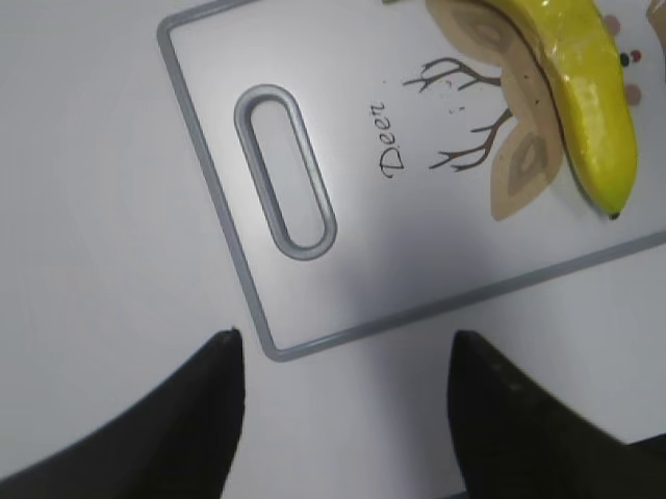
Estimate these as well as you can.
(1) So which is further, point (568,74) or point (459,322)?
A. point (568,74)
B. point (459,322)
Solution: B
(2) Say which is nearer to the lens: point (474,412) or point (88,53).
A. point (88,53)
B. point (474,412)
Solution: B
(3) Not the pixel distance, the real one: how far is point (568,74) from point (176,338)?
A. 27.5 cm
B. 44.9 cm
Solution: A
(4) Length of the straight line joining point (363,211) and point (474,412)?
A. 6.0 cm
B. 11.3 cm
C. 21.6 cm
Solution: C
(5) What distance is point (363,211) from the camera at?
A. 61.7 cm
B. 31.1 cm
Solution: B
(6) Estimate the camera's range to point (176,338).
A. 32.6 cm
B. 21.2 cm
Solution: A
